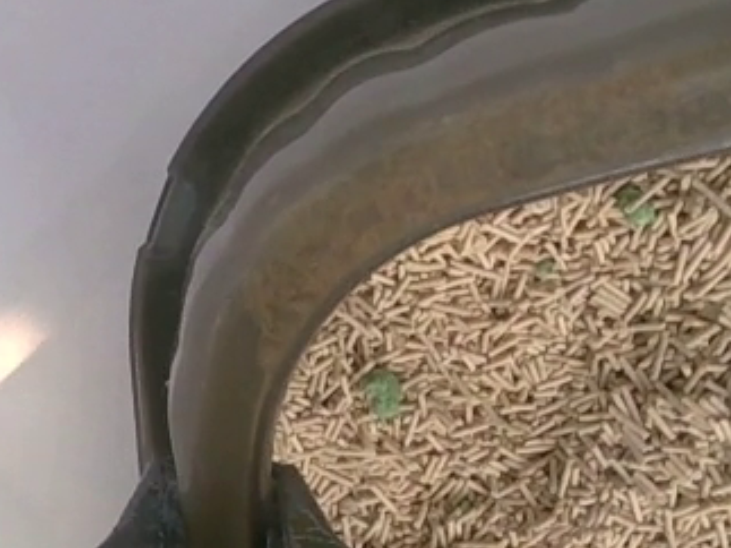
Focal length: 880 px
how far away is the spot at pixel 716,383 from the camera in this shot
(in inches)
6.7in
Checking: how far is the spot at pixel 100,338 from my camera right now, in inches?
8.5in
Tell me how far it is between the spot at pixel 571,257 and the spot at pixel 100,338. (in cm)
11.6cm
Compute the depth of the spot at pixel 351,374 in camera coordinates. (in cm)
17.9cm
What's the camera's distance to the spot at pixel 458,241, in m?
0.171m
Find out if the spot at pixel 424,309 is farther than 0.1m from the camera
yes
